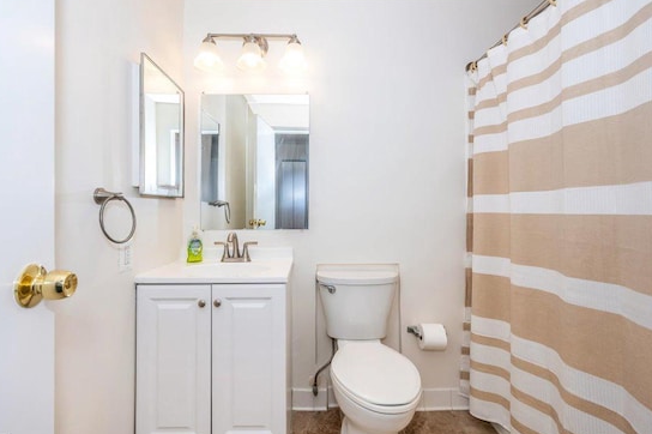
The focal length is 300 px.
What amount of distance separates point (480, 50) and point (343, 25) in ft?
2.74

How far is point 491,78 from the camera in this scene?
1590mm

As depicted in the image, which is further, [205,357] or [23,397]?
[205,357]

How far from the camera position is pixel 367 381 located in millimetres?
1217

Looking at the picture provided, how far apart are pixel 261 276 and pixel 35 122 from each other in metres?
0.90

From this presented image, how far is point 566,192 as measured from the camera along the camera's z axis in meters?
1.11

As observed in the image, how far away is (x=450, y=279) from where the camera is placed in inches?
72.4

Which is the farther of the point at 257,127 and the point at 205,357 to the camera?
the point at 257,127

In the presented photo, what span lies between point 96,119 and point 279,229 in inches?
40.4

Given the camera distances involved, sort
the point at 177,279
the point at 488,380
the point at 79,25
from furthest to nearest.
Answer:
the point at 488,380 > the point at 177,279 > the point at 79,25

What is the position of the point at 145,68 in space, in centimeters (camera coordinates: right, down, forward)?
(-77, -63, 120)

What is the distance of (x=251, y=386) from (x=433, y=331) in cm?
103

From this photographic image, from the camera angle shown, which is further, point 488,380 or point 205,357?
point 488,380

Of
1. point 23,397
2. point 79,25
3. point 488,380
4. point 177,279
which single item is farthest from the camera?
point 488,380

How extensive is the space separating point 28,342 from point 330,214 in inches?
55.8

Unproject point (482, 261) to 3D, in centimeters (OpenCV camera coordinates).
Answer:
(81, 23, 162)

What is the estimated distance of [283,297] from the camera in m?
1.25

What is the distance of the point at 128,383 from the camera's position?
1165 mm

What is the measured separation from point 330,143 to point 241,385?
4.28 ft

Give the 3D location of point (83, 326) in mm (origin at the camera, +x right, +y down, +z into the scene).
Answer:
(-787, 352, 932)

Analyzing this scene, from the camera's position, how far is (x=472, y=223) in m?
1.76

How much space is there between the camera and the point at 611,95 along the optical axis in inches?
38.3

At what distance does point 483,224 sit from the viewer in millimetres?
1612
